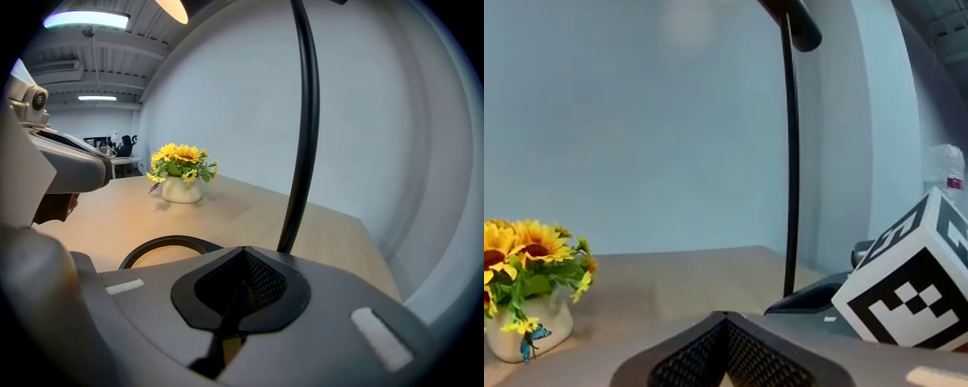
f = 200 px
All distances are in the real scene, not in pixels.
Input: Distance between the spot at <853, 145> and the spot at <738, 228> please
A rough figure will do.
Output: Roughly 0.56 m.
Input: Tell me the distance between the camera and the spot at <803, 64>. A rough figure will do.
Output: Roughly 0.83 m.
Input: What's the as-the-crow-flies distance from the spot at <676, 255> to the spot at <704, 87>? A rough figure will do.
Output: Roughly 0.57 m.
